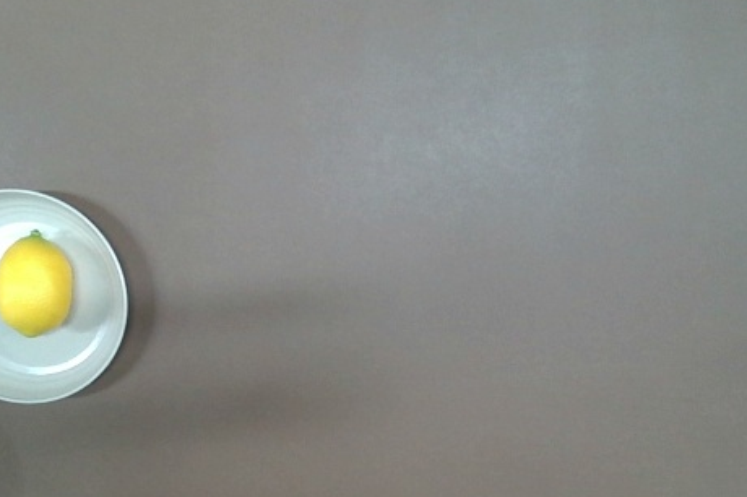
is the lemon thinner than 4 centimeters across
nope
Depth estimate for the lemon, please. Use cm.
52.7 centimeters
